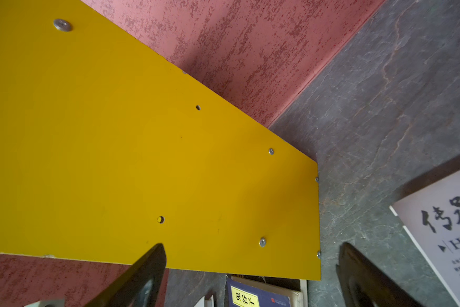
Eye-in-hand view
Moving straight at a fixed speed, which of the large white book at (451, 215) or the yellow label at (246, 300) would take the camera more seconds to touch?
the yellow label

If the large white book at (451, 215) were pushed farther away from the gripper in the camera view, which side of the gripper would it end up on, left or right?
right

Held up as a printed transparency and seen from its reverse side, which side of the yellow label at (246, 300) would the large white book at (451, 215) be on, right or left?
left

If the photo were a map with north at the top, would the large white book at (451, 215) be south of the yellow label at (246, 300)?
no

